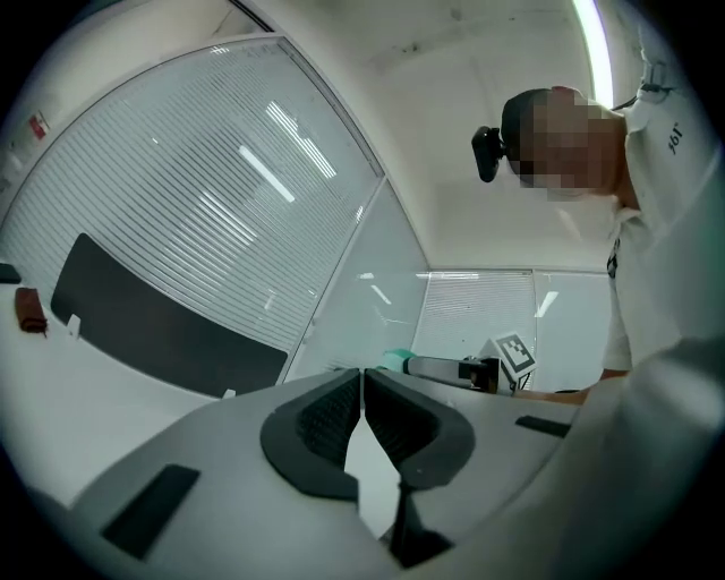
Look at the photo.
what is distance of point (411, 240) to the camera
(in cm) 160.3
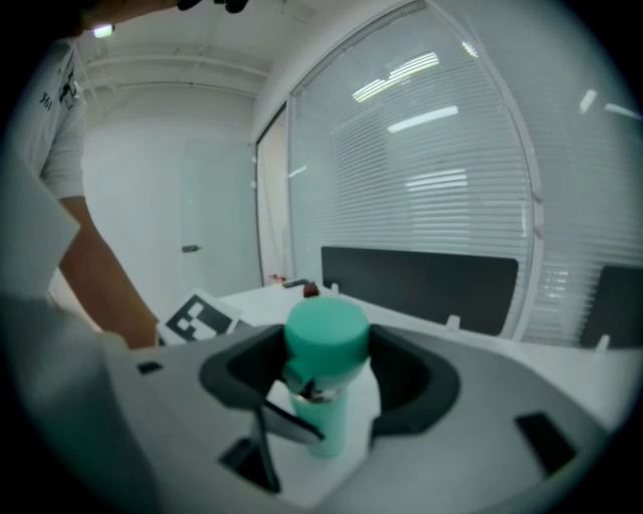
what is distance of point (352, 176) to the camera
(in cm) 65.8
